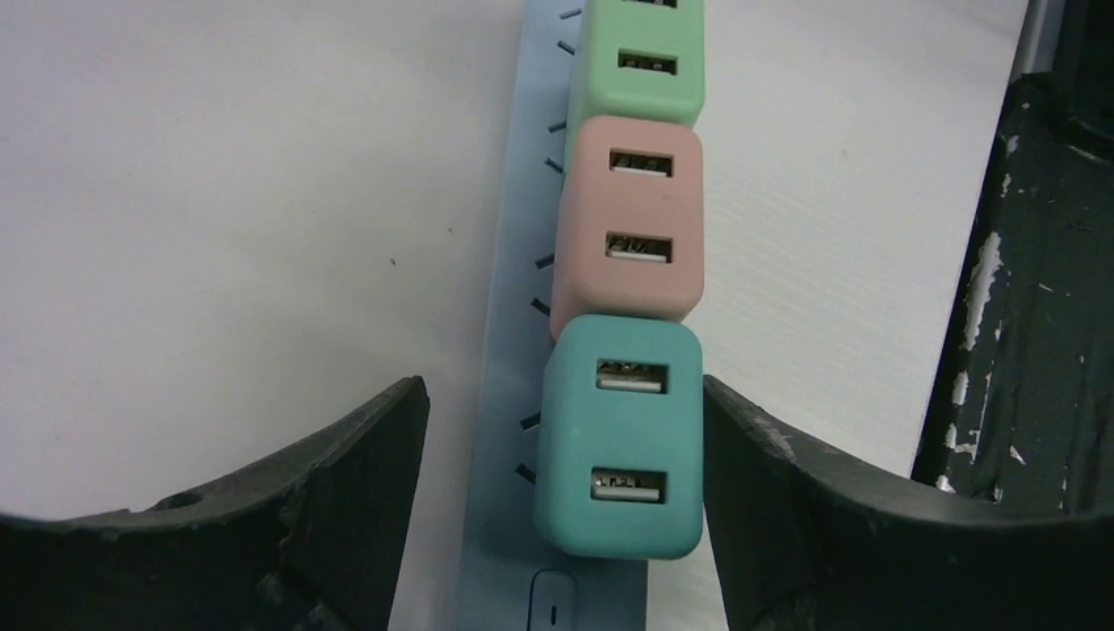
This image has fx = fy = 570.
Q1. gripper aperture needed for the teal plug at (x=620, y=439)? In m, please. Roughly is fine.
A1. Approximately 0.03m

Q2. Please tell me how long the teal plug at (x=620, y=439) is. In m, please. Roughly is fine.
A2. Approximately 0.04m

Q3. closer one? the teal plug at (x=620, y=439) / the light-blue power strip
A3. The teal plug

